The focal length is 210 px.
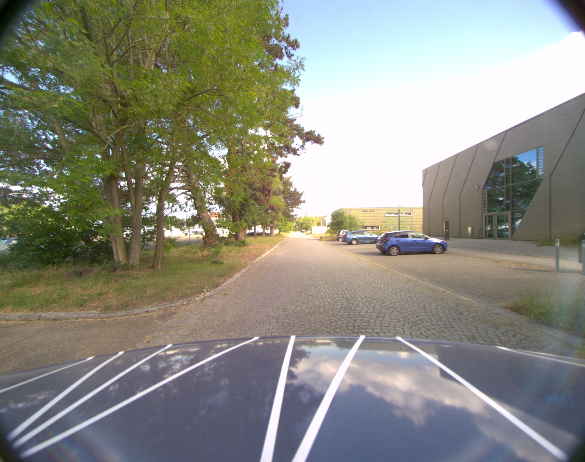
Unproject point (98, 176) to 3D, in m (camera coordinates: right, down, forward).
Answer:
(-2.72, -0.79, 2.86)

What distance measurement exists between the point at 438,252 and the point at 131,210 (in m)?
15.0

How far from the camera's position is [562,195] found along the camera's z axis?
1468cm

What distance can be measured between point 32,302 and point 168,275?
114 inches

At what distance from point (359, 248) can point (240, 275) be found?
13.3 metres

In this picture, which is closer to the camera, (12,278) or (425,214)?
(12,278)

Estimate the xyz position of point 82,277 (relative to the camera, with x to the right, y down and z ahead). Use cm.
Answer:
(-635, 132, 618)

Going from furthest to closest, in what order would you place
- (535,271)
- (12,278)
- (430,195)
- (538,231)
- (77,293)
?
(430,195), (538,231), (535,271), (12,278), (77,293)

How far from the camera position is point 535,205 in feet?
53.2

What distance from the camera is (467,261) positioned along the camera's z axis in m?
9.95

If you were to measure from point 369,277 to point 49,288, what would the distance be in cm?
941

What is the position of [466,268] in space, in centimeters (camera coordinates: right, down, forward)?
(721, 147, 858)

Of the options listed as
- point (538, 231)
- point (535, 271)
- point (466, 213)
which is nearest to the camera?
point (535, 271)

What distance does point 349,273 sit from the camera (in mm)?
7926

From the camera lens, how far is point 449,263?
9.84 meters

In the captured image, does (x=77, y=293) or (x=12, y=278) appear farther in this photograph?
(x=12, y=278)

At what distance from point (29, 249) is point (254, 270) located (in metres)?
7.34

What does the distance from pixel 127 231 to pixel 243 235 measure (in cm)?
848

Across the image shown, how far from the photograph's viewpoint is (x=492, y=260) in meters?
9.81

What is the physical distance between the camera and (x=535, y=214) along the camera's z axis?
16.2m

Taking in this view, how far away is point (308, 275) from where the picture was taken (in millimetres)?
7537

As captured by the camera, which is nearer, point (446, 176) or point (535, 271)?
point (535, 271)

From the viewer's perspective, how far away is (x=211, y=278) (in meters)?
6.49
